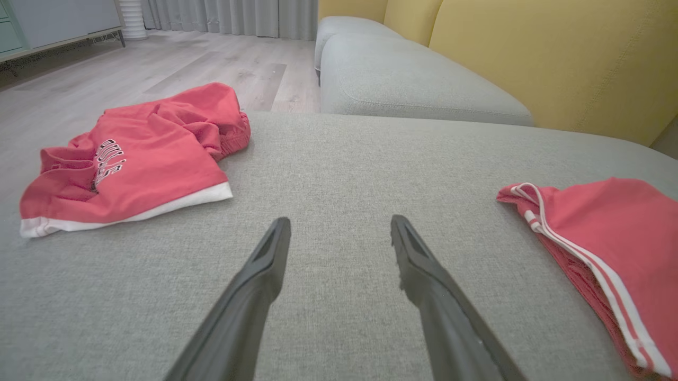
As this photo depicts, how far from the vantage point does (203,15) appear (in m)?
3.131

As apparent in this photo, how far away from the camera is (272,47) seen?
2.795 meters

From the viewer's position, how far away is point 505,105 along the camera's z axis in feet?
2.288

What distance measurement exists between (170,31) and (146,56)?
1.475m

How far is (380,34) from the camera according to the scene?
152.4cm

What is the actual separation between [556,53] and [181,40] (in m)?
3.333

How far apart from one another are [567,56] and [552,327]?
81.8 centimetres

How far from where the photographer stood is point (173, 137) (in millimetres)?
247

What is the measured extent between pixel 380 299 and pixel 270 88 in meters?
1.793

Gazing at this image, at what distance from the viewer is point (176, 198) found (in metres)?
0.213

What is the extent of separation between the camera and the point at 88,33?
1.892m

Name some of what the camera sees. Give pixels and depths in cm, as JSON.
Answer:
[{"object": "yellow backrest", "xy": [529, 53], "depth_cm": 77.8}, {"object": "folded garment", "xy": [609, 228], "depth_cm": 21.5}]

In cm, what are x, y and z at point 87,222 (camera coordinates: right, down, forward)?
(-20.1, 1.7, 19.9)

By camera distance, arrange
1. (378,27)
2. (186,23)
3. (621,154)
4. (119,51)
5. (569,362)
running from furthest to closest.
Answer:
1. (186,23)
2. (119,51)
3. (378,27)
4. (621,154)
5. (569,362)

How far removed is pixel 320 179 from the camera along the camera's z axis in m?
0.271

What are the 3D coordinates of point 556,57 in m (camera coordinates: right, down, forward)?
(0.607, -0.403, 0.689)

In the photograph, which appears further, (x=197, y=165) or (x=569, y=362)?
(x=197, y=165)

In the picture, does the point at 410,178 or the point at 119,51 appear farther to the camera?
the point at 119,51
